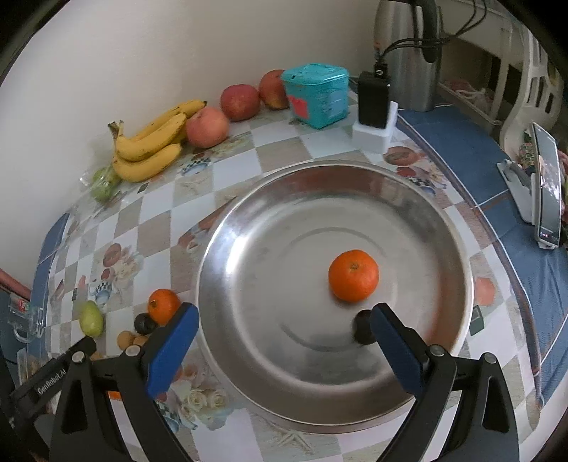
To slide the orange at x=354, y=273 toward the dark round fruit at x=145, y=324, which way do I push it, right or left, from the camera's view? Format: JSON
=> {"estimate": "left"}
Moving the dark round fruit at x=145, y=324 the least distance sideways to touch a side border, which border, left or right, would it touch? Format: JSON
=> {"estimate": "left"}
